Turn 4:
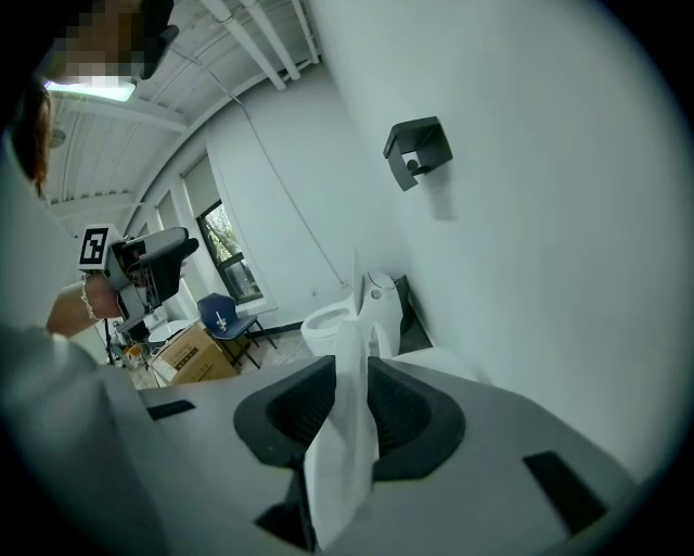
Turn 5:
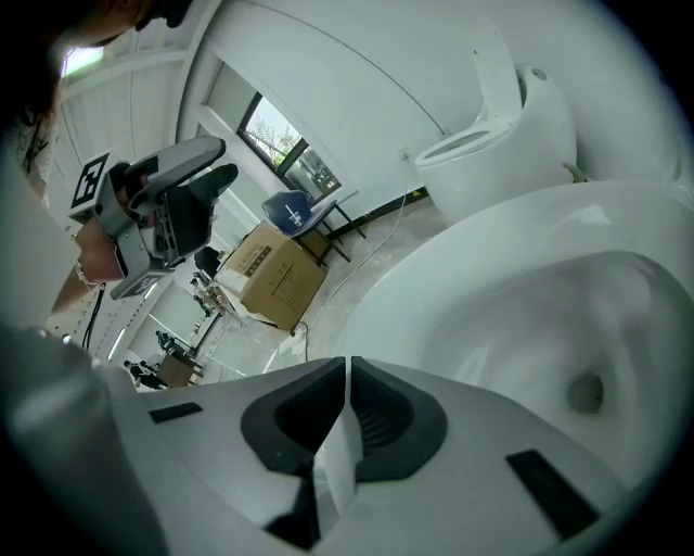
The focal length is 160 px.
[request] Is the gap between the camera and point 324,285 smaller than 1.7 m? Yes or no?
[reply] yes
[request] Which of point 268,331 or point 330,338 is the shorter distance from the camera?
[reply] point 330,338
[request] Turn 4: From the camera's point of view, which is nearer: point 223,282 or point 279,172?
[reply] point 279,172
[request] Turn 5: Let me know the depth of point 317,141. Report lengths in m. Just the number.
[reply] 1.18
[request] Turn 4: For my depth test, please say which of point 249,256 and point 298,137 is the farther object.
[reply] point 249,256
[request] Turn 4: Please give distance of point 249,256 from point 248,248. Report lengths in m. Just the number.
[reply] 0.10
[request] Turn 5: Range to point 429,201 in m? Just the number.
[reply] 1.14
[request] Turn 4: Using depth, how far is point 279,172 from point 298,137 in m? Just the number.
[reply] 0.38
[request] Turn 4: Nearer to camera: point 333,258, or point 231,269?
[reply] point 333,258
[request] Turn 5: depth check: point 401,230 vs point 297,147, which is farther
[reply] point 297,147
